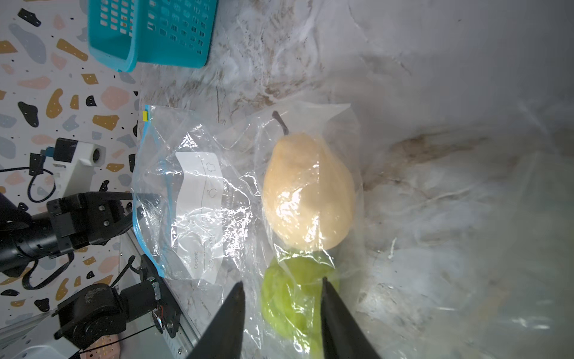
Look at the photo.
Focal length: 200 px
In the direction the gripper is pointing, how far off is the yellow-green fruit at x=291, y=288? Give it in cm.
~4.5 centimetres

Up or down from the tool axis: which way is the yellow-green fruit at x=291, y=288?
Down

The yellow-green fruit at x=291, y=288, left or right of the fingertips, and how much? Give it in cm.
Right: 0.6 centimetres

